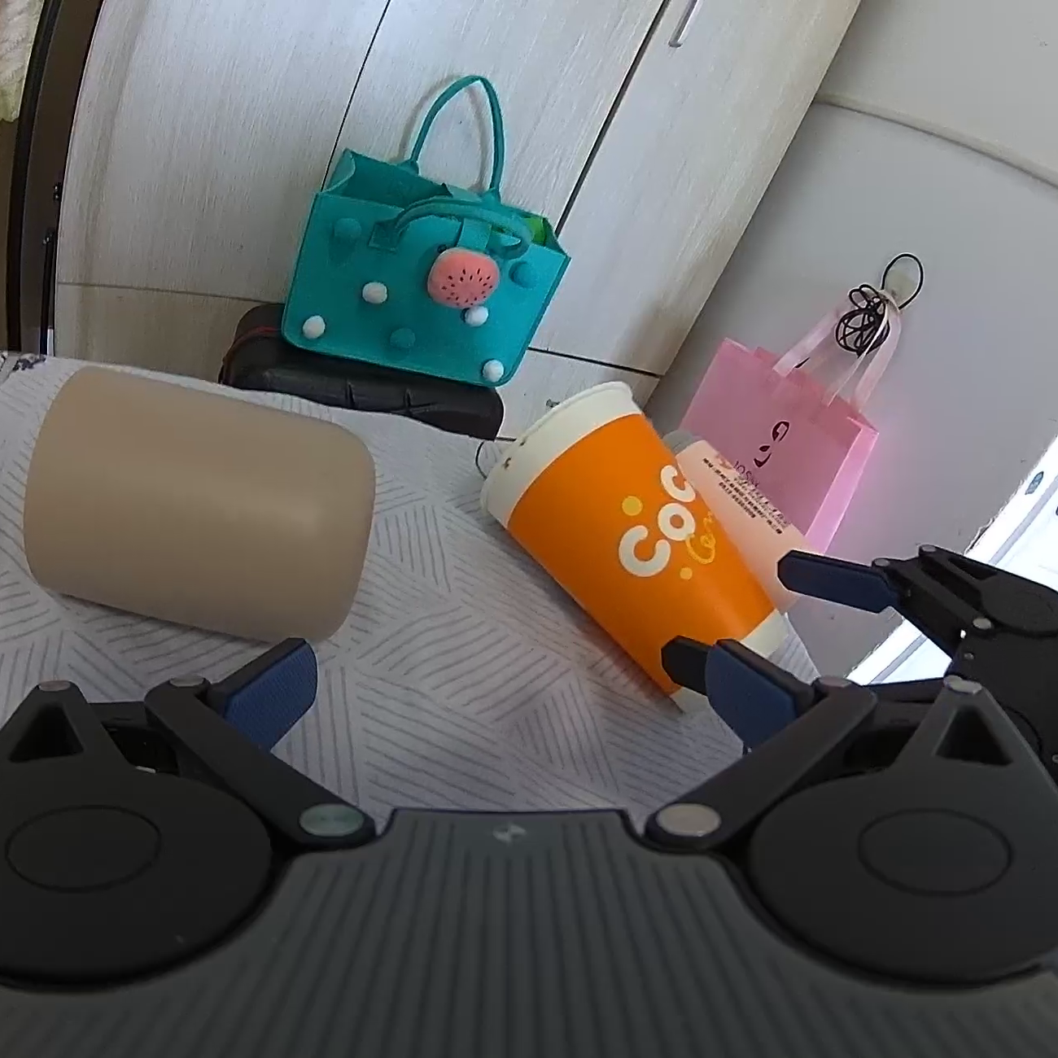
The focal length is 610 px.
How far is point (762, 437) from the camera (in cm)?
81.6
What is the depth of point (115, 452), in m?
0.140
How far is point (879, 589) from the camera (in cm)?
20.2
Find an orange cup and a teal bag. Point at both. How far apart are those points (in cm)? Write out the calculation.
Orange cup: pixel (590, 490), depth ≈ 24.0 cm
Teal bag: pixel (414, 273), depth ≈ 60.2 cm
Difference across the image ≈ 26.8 cm
Depth difference = 60.2 - 24.0 = 36.2 cm
Total distance = sqrt(difference across the image^2 + depth difference^2) = sqrt(26.8^2 + 36.2^2) = 45.0 cm
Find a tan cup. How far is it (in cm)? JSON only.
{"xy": [170, 501], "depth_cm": 14.7}
